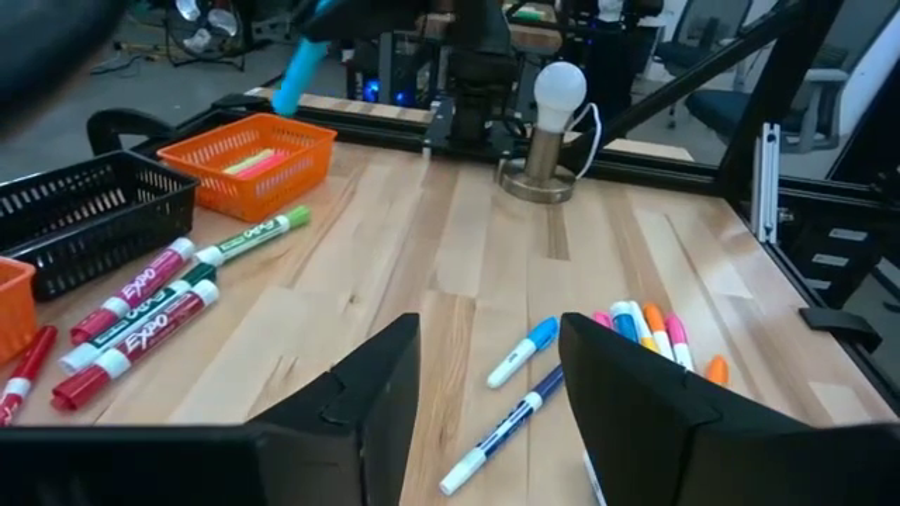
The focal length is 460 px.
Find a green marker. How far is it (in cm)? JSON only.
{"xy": [283, 224], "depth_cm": 44.0}
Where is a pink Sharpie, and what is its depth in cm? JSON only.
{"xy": [166, 264], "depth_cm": 37.0}
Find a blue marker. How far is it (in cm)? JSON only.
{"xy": [536, 398], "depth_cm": 30.2}
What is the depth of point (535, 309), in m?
0.392
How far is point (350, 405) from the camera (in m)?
0.063
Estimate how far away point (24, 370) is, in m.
0.281
